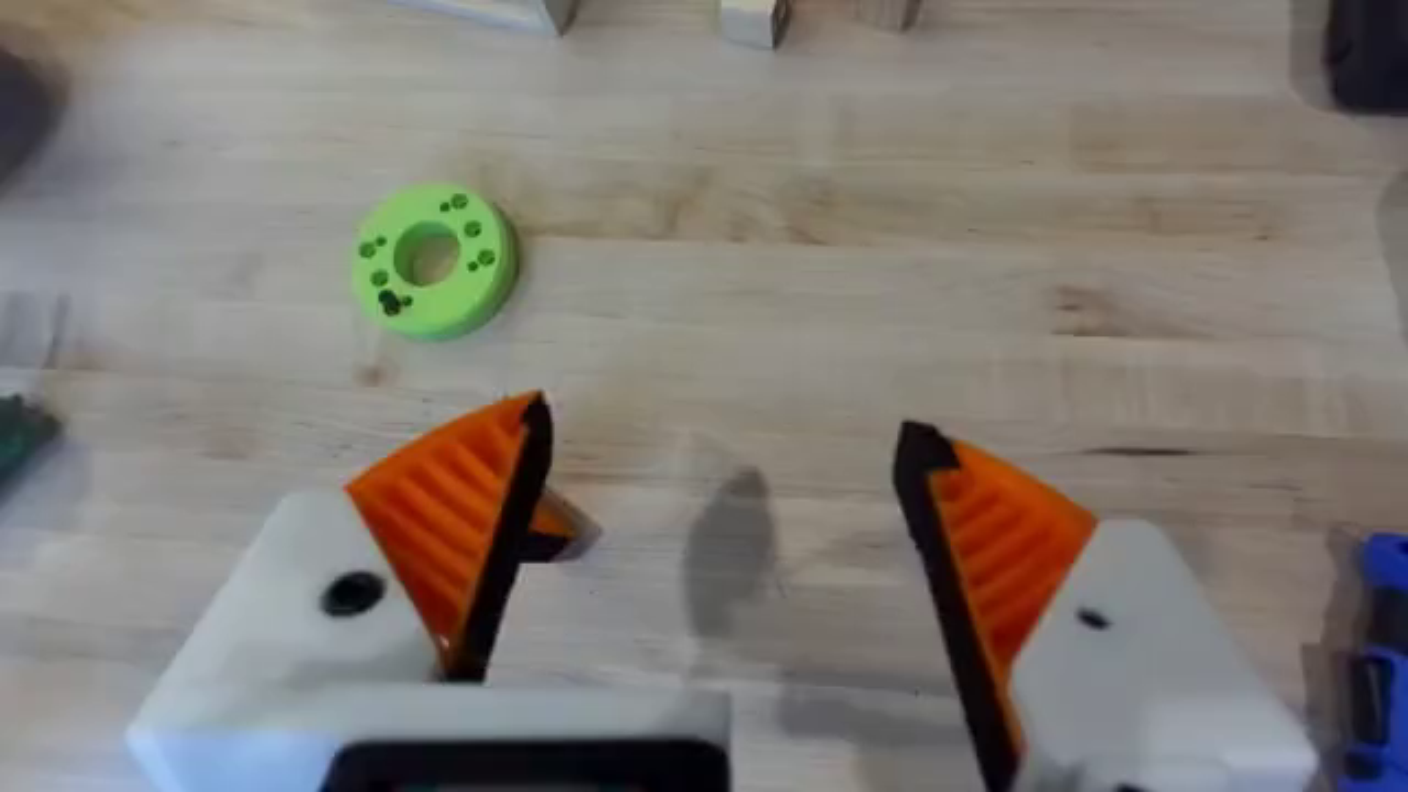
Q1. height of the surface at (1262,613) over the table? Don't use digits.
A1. zero centimetres

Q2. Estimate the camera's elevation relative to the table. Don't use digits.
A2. forty-one centimetres

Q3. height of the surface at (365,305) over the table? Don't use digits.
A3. two centimetres

